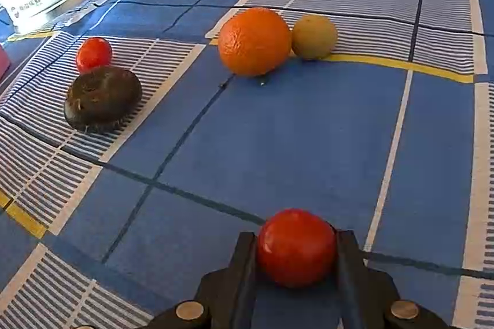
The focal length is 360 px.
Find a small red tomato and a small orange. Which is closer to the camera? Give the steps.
Small red tomato: pixel (295, 241), depth ≈ 10.6 cm
Small orange: pixel (253, 43), depth ≈ 17.2 cm
Comparison: 10.6 < 17.2
Closer: small red tomato
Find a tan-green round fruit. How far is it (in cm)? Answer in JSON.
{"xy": [314, 35], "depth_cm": 18.8}
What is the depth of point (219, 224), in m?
0.134
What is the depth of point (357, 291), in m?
0.087
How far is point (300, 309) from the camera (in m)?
0.108
